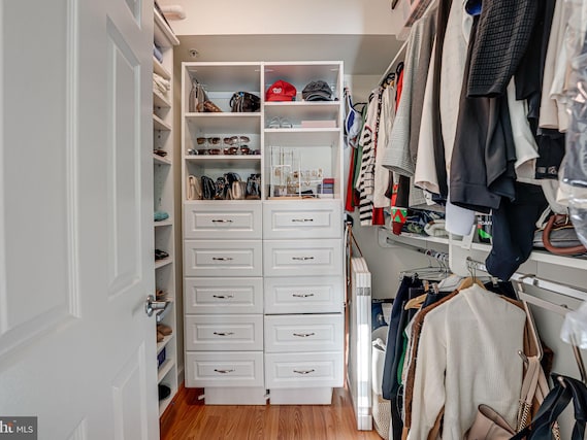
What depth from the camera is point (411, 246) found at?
169 cm

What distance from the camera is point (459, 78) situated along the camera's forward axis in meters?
0.73

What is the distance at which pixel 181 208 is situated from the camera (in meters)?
1.94

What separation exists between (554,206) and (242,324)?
1.54m

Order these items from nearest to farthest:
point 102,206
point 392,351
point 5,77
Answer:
1. point 5,77
2. point 102,206
3. point 392,351

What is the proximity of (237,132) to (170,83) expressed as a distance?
522mm

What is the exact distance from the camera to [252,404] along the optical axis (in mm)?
1799

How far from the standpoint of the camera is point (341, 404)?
5.95ft

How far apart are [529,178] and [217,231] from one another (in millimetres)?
1467

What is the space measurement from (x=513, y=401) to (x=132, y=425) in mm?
1138

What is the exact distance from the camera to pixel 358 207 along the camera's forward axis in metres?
2.01

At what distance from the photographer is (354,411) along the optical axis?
5.61 ft

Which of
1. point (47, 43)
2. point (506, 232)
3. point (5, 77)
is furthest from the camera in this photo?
point (506, 232)

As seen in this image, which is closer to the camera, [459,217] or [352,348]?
[459,217]

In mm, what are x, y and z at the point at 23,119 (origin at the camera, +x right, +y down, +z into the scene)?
(-358, -134, 388)

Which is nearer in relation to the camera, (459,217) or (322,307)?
(459,217)

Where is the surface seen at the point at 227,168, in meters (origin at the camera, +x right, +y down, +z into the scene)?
(-0.47, -0.37, 2.07)

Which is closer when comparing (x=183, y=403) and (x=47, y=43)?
(x=47, y=43)

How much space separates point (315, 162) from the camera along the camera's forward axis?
2114 millimetres

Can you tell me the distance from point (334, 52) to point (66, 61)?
5.65ft

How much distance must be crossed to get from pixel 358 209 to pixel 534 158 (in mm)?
1555

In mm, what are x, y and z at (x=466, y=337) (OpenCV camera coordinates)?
(597, 405, 994)

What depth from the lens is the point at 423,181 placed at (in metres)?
0.82
